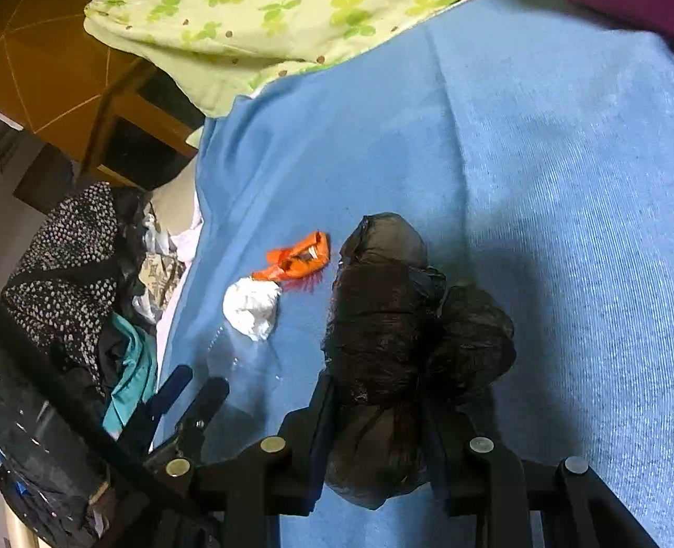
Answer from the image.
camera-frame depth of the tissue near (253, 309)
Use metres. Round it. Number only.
0.29
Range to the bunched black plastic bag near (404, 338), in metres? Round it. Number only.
0.11
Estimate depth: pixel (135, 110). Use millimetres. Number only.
720
